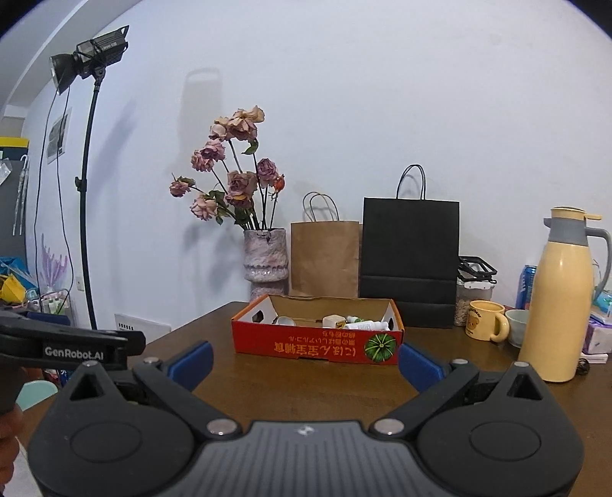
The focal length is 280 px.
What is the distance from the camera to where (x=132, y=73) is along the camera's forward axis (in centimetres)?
96.5

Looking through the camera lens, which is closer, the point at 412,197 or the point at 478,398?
the point at 478,398

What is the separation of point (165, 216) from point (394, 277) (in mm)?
878

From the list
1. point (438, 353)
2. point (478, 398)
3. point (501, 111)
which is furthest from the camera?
point (501, 111)

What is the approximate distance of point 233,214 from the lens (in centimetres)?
79.7

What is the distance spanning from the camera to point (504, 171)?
0.654 meters

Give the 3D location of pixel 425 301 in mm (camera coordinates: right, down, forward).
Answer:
(301, 64, 680)

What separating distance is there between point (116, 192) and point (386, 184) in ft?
3.880

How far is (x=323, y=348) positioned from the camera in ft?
1.688

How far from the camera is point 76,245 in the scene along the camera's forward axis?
1.260m

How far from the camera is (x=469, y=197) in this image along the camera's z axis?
2.311 feet

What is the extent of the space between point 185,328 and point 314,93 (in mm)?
798

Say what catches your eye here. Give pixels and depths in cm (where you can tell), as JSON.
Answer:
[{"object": "small cream cube", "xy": [334, 320], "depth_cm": 66.4}, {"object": "white bottle", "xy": [367, 325], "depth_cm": 52.3}, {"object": "yellow mug", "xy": [486, 320], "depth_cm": 56.4}, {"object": "cream thermos", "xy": [562, 301]}, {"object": "red cardboard box", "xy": [317, 346], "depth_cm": 51.5}]

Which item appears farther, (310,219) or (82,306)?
(82,306)

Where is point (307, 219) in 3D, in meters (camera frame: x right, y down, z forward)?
(0.001, -0.173, 0.856)

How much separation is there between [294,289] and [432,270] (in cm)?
40.2

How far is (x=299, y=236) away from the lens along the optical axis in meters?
0.829

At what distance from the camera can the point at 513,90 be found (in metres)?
0.581
